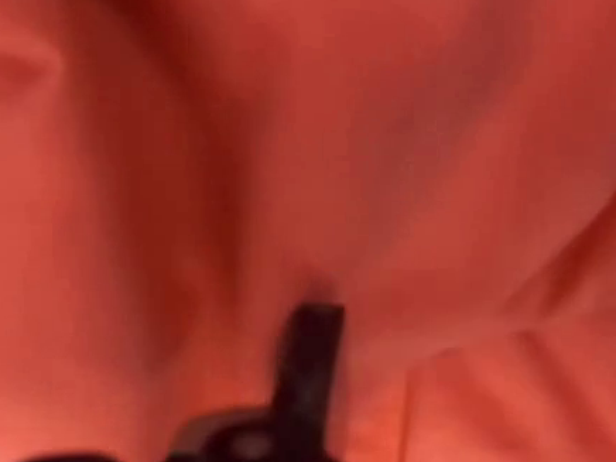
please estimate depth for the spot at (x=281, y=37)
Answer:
Close to 16.0 centimeters.
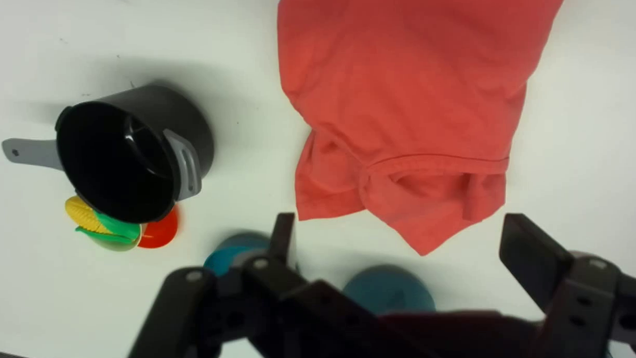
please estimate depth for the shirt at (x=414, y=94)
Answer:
Close to 31.3 centimeters.
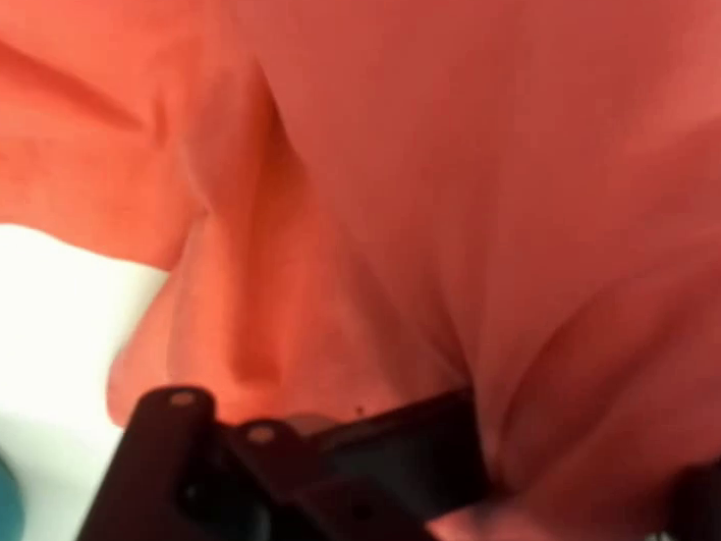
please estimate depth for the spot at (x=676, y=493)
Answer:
Close to 10.2 centimeters.
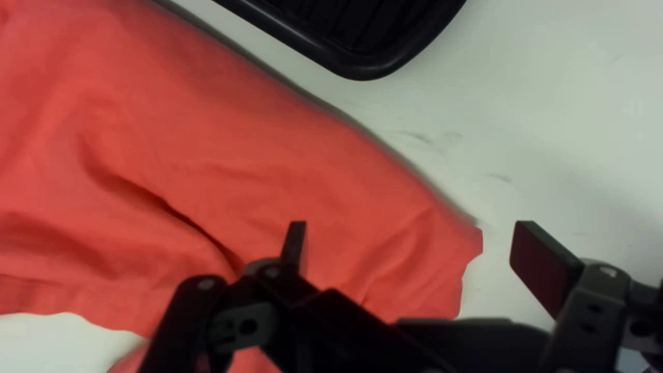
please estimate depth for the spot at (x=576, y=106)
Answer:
Close to 25.8 centimeters.
